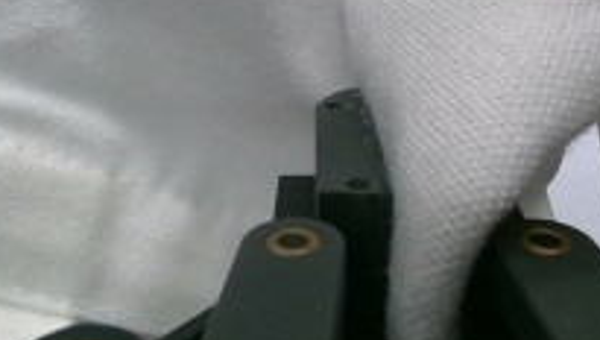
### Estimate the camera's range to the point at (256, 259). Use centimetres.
7.4 cm.

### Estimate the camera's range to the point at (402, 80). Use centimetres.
9.1 cm.

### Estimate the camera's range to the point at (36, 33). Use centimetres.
16.0 cm.

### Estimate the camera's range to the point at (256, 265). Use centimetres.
7.3 cm.

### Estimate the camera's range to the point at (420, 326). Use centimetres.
8.3 cm.

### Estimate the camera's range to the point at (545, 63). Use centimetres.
7.7 cm.

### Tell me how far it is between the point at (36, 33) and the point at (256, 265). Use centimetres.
11.5 cm.

